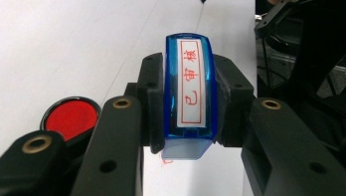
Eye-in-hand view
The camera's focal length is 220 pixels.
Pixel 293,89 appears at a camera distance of 38 cm.
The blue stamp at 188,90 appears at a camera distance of 10 cm.
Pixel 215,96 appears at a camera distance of 10 cm.
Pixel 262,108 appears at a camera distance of 8 cm.
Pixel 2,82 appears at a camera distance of 28 cm.
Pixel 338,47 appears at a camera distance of 37 cm.
